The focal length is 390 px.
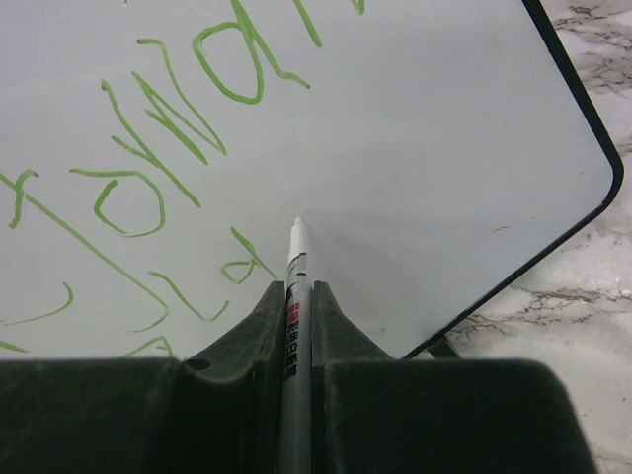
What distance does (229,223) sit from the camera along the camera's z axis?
203mm

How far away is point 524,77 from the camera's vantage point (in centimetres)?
19.6

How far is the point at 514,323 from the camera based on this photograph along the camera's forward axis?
0.880ft

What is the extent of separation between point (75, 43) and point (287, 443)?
16.5cm

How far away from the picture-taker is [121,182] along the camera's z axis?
0.18 metres

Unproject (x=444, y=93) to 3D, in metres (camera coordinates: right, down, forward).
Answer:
(0.062, -0.072, 0.191)

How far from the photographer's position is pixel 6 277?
194mm

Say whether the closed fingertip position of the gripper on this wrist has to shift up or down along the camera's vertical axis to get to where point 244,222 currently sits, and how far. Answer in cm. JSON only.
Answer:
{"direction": "up", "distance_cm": 2.8}

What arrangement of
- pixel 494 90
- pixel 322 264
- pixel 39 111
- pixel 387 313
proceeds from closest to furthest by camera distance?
pixel 39 111 < pixel 494 90 < pixel 322 264 < pixel 387 313

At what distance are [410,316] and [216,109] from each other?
0.17m

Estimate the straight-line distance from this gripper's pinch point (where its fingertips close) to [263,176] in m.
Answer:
0.07

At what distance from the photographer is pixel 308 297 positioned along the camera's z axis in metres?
0.12

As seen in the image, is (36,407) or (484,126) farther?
(484,126)

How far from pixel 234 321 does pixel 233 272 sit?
38mm

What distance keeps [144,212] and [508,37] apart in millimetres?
196

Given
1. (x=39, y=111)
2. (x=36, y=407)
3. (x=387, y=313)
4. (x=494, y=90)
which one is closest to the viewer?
(x=36, y=407)

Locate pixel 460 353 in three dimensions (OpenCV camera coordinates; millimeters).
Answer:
(104, 83, 281)

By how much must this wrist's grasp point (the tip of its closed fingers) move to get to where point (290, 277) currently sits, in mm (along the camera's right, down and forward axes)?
(-4, -5, -2)

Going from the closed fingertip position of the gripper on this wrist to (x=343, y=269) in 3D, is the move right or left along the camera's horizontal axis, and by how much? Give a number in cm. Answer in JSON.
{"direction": "right", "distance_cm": 2.1}

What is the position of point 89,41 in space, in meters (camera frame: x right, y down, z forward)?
(-0.090, -0.078, 0.151)

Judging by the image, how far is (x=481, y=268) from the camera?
24.6cm

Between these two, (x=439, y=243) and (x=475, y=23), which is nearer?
(x=475, y=23)

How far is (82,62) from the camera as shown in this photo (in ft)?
0.51

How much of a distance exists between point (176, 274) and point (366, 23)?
0.16 metres

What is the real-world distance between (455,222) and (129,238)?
0.18m

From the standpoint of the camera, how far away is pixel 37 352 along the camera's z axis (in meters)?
0.22
